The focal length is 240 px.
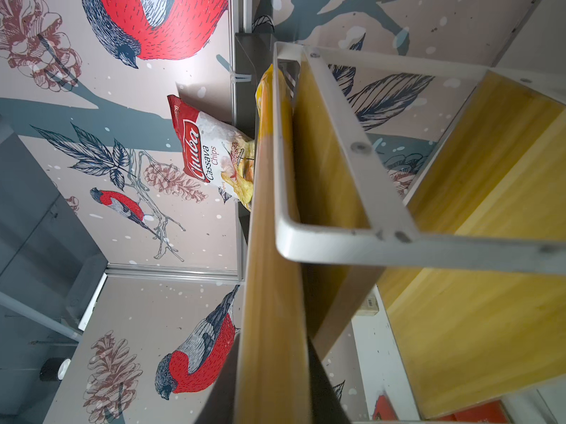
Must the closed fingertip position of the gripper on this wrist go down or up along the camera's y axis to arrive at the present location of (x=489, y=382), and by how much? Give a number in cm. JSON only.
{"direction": "down", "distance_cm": 8.6}

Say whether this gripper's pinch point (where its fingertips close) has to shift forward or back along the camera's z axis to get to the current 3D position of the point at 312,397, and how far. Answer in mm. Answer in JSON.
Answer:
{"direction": "back", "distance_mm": 30}

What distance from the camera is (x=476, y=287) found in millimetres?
226

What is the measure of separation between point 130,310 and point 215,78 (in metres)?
0.822

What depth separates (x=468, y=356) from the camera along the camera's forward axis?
9.04 inches

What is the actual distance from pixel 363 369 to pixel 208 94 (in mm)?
842

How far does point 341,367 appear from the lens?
2.754ft

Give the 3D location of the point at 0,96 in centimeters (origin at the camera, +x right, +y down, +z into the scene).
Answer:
(-57.7, -22.2, 45.8)

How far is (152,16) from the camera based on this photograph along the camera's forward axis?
37.2 cm

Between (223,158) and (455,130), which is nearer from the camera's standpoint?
(455,130)

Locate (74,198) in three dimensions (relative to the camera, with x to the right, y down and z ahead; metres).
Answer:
(-0.609, -0.037, 0.668)

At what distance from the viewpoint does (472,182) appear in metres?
0.234

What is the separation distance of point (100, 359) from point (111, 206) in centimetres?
47.4

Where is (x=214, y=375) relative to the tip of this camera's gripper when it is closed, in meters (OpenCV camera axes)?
(-0.219, 0.451, 0.683)

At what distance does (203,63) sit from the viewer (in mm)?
424

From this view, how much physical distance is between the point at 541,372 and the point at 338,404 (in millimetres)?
208

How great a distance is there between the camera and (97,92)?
46.1cm

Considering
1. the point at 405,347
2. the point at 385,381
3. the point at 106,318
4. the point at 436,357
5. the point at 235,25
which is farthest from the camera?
the point at 106,318

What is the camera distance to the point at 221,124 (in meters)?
0.425

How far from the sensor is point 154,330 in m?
0.824

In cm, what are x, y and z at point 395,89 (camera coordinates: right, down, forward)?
(21.5, -22.0, 46.5)

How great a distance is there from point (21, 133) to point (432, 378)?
34.36 inches

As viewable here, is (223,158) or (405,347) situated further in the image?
(223,158)

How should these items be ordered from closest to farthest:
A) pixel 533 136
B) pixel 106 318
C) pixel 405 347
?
pixel 533 136 < pixel 405 347 < pixel 106 318

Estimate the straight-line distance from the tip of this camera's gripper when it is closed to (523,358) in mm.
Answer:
211

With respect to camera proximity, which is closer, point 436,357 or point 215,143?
point 436,357

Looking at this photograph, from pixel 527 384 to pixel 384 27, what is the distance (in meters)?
0.452
